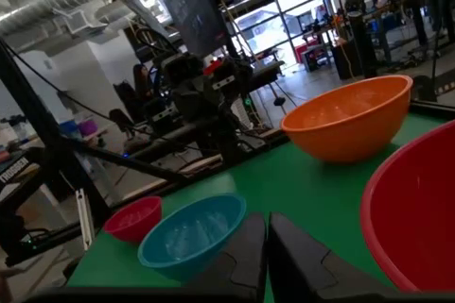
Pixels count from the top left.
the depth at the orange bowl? 432 millimeters
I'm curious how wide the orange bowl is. 174 millimeters
